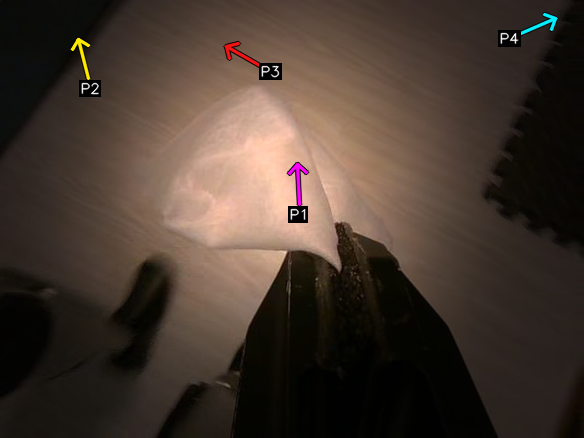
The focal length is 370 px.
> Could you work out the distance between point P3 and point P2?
330 mm.
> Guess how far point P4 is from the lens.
809 mm.
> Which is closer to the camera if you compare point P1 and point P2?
Point P1.
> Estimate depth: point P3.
832 mm.
